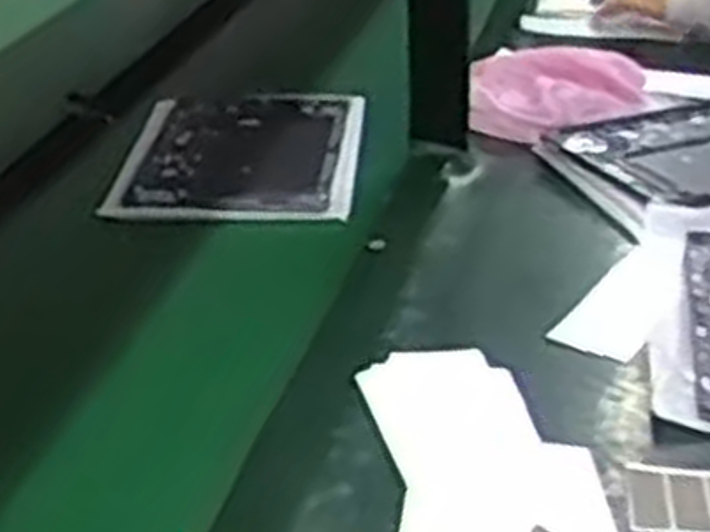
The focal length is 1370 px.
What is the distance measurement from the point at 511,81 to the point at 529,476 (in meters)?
0.562

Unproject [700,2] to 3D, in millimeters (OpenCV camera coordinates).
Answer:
(344, -261, 1387)

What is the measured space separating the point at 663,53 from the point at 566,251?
45.6 cm

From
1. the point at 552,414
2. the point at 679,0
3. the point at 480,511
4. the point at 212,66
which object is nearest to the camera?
the point at 480,511

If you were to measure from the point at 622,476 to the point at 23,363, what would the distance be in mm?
496

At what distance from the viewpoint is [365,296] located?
3.065ft

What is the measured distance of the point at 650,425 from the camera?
2.563ft

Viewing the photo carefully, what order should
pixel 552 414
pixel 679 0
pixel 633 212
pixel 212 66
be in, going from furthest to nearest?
1. pixel 212 66
2. pixel 679 0
3. pixel 633 212
4. pixel 552 414

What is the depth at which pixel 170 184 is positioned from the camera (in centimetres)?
112.0

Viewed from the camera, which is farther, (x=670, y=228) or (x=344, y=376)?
(x=670, y=228)

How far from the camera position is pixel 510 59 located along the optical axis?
1.266 meters

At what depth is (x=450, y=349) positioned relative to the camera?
0.857 meters

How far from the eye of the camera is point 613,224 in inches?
40.42

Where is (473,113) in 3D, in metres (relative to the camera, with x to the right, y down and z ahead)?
(0.099, -0.128, 1.166)

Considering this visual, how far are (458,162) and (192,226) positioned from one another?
0.736ft

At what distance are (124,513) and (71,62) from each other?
0.829 meters

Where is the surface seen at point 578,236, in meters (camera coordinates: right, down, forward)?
(0.165, -0.021, 1.017)

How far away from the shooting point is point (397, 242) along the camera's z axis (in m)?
1.011

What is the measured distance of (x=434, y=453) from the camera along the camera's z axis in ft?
2.505

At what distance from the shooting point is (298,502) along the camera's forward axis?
2.401 ft

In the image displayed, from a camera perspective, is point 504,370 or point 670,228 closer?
point 504,370

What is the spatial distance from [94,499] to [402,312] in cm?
29.3
